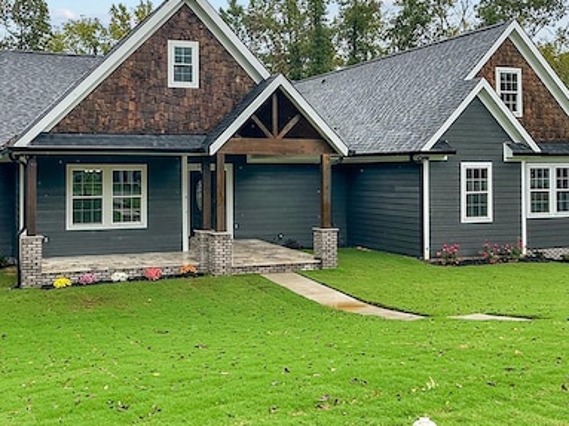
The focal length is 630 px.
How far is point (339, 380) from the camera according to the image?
22.7 ft

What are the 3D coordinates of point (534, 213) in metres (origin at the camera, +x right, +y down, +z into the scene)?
(7.52, -0.05, 20.29)

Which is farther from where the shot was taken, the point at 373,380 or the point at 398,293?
the point at 398,293

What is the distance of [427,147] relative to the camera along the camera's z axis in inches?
698

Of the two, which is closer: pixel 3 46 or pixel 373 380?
pixel 373 380

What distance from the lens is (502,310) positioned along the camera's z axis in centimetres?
1192

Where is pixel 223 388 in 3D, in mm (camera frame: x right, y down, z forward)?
(-650, 1824, 6740)

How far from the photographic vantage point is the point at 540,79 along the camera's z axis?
2119 cm

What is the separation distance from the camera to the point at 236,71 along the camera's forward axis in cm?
1668

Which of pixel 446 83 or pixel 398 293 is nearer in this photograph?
pixel 398 293

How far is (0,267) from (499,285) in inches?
498

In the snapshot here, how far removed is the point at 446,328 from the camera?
9879mm

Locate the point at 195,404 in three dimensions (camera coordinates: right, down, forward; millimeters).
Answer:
(-879, 1860, 6262)

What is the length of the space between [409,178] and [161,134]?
7376 millimetres

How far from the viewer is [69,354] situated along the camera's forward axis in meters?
8.74

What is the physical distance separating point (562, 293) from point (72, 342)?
10.2 meters

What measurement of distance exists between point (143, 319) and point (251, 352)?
3.32 meters

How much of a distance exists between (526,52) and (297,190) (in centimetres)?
858

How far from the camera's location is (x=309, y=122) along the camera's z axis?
1599 cm

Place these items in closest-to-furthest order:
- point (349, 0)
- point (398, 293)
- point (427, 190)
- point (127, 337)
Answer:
1. point (127, 337)
2. point (398, 293)
3. point (427, 190)
4. point (349, 0)

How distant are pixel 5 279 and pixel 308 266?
7515 millimetres

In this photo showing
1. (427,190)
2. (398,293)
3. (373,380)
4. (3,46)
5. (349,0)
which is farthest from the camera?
(349,0)

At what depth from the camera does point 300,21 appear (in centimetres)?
3902
